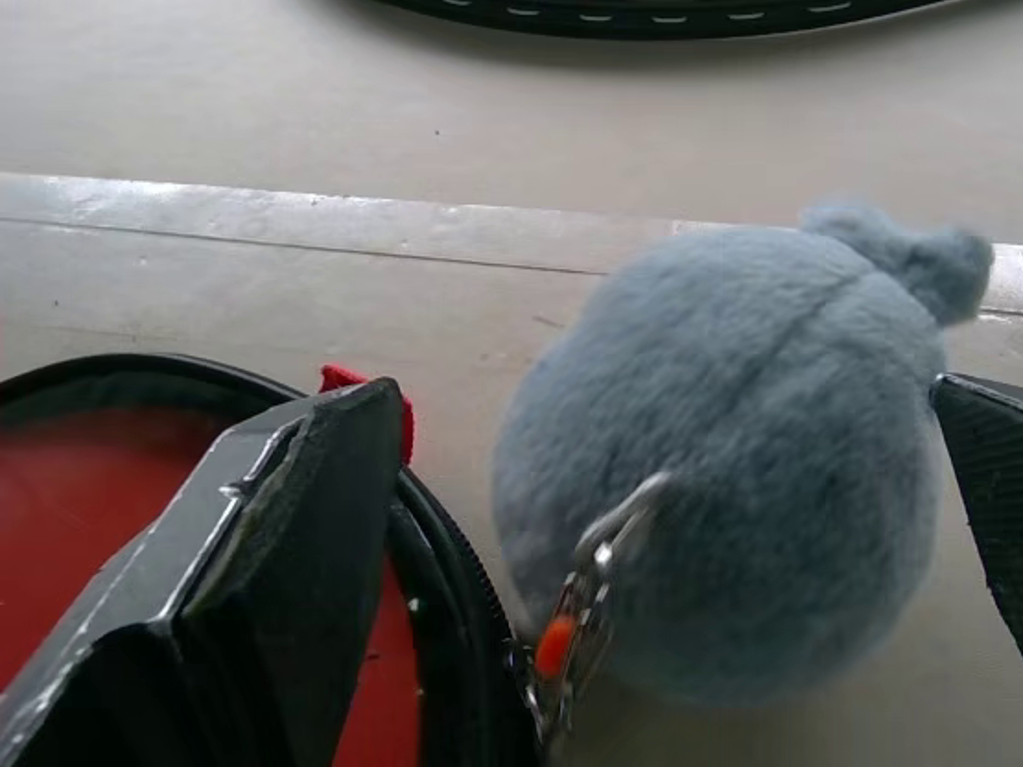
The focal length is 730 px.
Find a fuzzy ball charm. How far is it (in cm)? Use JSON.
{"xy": [740, 454], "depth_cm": 8.8}
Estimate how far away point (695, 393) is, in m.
0.091
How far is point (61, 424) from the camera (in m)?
0.150
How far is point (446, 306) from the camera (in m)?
0.177
